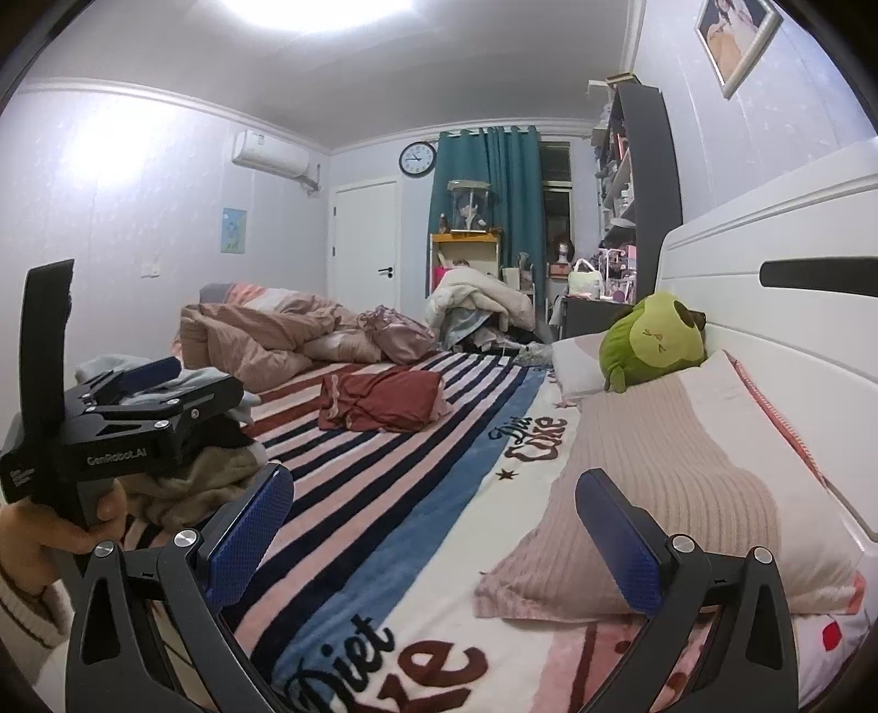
<question>how big is the red garment located at column 398, row 399 lengthwise
Use centimeters. Round it. Spell it out.</question>
<answer>twenty-nine centimetres</answer>
<question>Need depth of the red garment located at column 398, row 399 from the camera. Use centimeters. Round it. Spell it out.</question>
<answer>seventy-seven centimetres</answer>
